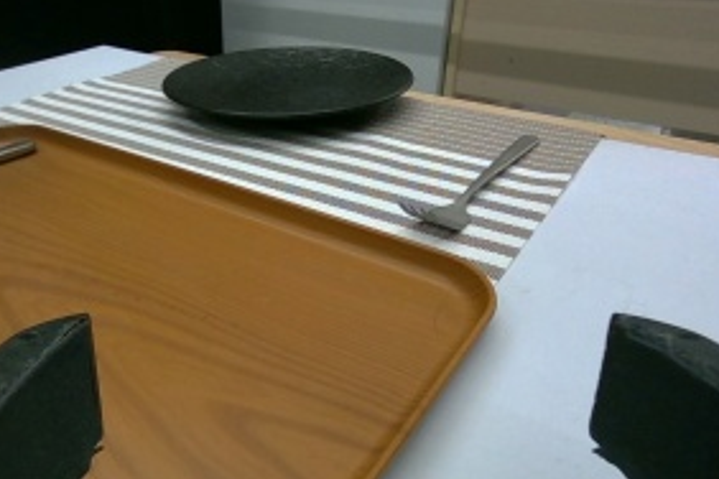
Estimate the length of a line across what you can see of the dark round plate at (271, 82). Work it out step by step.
Actual size ~ 20.3 cm
Opposite edges: (164, 82), (411, 82)
Size in the image = 411 - 164 = 247 px
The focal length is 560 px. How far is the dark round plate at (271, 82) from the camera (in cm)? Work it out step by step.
Distance = focal length * actual size / size in the image = 560 * 20.3 / 247 = 46.0 cm
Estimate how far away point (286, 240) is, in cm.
28.4
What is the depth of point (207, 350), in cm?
21.6
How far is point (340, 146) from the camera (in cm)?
39.0
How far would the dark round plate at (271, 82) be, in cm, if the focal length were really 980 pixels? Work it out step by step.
Distance = focal length * actual size / size in the image = 980 * 20.3 / 247 = 80.5 cm
